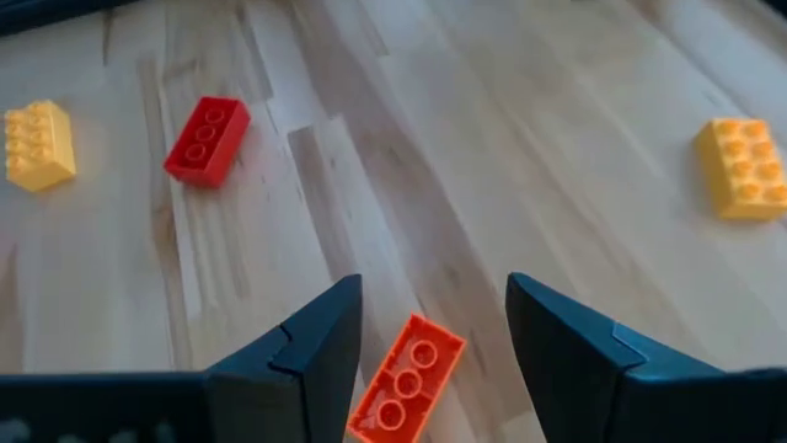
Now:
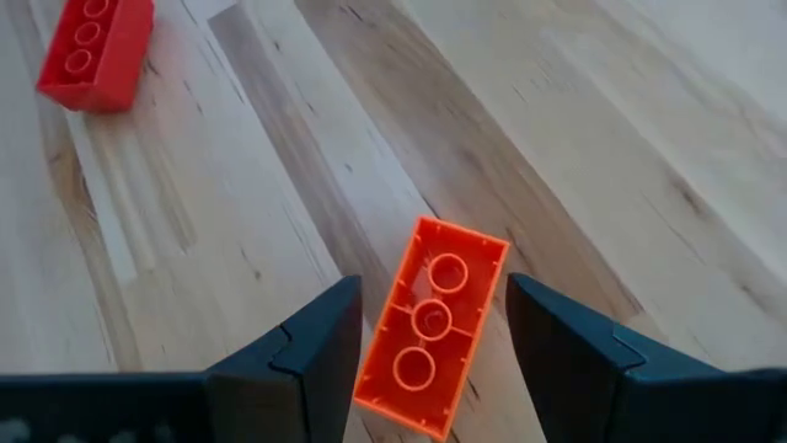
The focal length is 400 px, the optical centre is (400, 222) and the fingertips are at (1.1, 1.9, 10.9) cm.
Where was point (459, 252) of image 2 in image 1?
[433, 341]
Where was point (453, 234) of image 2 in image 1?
[431, 328]
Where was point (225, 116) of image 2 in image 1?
[287, 208]
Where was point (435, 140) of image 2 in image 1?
[428, 252]
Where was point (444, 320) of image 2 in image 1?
[415, 386]
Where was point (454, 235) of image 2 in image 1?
[431, 329]
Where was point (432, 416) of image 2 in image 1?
out of view
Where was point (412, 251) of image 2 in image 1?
[403, 335]
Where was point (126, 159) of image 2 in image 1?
[208, 221]
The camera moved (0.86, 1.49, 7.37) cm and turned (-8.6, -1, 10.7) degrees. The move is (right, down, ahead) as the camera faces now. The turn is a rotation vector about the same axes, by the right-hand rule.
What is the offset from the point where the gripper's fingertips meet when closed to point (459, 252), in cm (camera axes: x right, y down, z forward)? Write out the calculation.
In image 1: (433, 341)
Lens distortion: small
Corrected for the turn = (433, 341) rotated by (8.6, 1, -10.7) degrees = (454, 270)
Parallax in y = 270 - 252 = 18 px
Pixels from centre = 270 - 222 = 48 px
Depth = (focal length · move down - pixels from centre · move ahead) / parallax = (400 · 1.49 - 48 · 7.37) / 18 = (596 - 353.76) / 18 = 242.24 / 18 = 13.5 cm
Right of the camera = (x - centre x) · depth / focal length = (459 - 400) · 13.5 / 400 = 2.0 cm
Down from the camera = (y - centre y) · depth / focal length = (252 - 222) · 13.5 / 400 = 1.0 cm
From the fingertips = (right, down, depth) - fingertips = (2.0, 1.0, 13.5) - (1.1, 1.9, 10.9) = (0.9, -0.9, 2.6) cm
Between the fingers? no
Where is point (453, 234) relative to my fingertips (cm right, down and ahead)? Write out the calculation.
In image 1: (431, 328)
Lens distortion: small
Corrected for the turn = (431, 328) rotated by (8.6, 1, -10.7) degrees = (450, 258)
Parallax in y = 258 - 234 = 24 px
Pixels from centre = 258 - 222 = 36 px
Depth = (focal length · move down - pixels from centre · move ahead) / parallax = (400 · 1.49 - 36 · 7.37) / 24 = (596 - 265.32) / 24 = 330.68 / 24 = 13.8 cm
Right of the camera = (x - centre x) · depth / focal length = (453 - 400) · 13.8 / 400 = 1.8 cm
Down from the camera = (y - centre y) · depth / focal length = (234 - 222) · 13.8 / 400 = 0.4 cm
From the fingertips = (right, down, depth) - fingertips = (1.8, 0.4, 13.8) - (1.1, 1.9, 10.9) = (0.7, -1.5, 2.9) cm
Between the fingers? no
